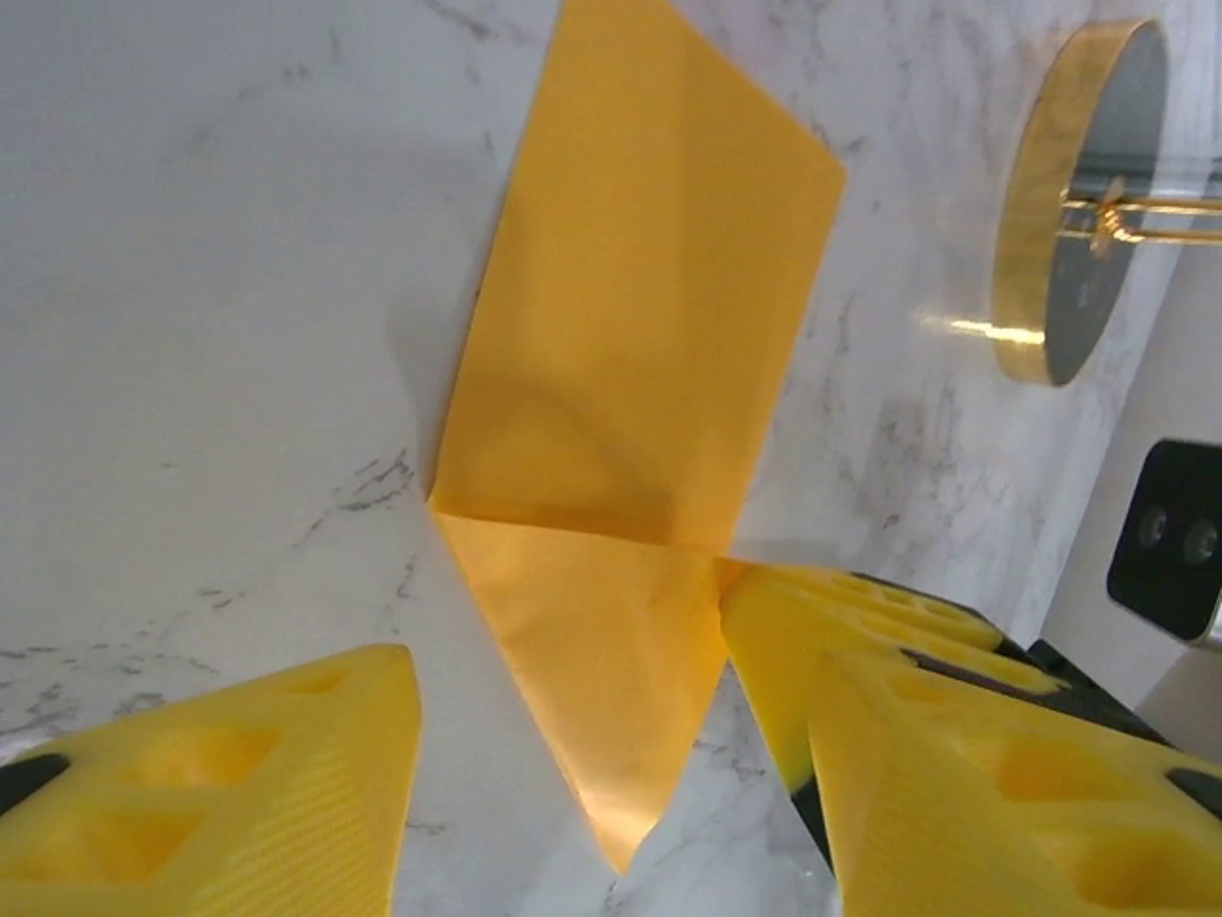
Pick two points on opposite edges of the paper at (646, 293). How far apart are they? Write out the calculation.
Real size ≈ 14.5 cm
Edge pixels: (539, 722), (708, 46)
Size in pixels = √((708 − 539)² + (722 − 46)²) = 697 px
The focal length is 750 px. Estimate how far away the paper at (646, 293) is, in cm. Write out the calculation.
Depth = focal length × real size / size in pixels = 750 × 14.5 / 697 = 15.6 cm
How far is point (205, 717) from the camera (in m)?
0.071
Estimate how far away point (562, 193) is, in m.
0.131
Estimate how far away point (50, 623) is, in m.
0.091
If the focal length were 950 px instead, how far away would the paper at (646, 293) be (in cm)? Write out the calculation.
Depth = focal length × real size / size in pixels = 950 × 14.5 / 697 = 19.8 cm
